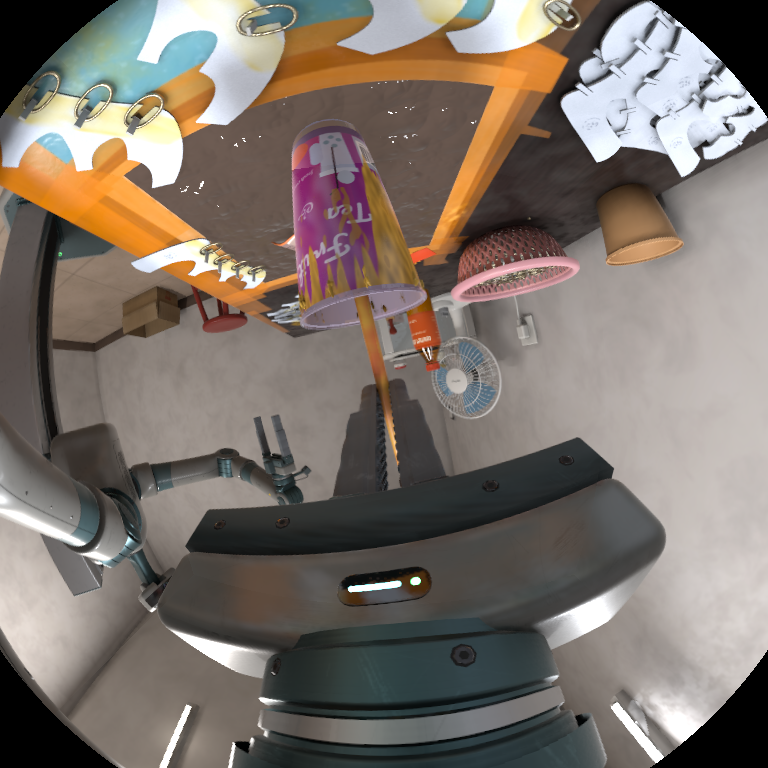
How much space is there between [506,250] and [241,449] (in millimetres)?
2082

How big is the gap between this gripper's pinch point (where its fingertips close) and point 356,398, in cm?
173.6

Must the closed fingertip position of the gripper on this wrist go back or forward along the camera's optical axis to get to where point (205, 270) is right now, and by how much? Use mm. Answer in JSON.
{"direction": "forward", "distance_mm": 83}

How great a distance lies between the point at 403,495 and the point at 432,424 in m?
1.957

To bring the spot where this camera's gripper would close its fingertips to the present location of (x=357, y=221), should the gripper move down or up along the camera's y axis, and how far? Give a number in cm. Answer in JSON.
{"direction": "up", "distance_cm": 9.2}

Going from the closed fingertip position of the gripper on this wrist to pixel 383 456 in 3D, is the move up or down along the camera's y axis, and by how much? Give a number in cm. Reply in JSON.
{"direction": "down", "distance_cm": 2.7}

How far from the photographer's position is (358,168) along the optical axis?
13.0 centimetres

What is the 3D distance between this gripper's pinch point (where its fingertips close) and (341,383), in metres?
1.735

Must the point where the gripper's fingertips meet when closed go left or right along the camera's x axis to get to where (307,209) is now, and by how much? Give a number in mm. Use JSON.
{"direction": "left", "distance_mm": 44}

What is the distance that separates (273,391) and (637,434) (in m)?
1.966

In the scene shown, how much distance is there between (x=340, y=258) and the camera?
0.412ft

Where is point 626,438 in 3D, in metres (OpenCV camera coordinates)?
(0.518, 0.117, 0.437)

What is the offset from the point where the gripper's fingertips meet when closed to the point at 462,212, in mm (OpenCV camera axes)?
(101, -233, 103)

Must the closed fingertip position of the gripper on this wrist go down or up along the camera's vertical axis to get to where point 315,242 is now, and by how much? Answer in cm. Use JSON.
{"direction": "up", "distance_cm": 8.2}

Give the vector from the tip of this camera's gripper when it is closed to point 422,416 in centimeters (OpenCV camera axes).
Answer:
(1.8, 0.7, -7.0)

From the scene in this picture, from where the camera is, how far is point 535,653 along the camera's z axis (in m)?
0.026

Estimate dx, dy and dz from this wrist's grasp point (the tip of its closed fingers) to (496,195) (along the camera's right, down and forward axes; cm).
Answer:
(13.5, -23.9, 6.2)

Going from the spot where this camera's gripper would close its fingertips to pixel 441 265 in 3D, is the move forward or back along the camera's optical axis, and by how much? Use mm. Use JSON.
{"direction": "forward", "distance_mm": 320}

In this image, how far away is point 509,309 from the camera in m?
0.831

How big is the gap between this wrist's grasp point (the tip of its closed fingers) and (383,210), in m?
0.128
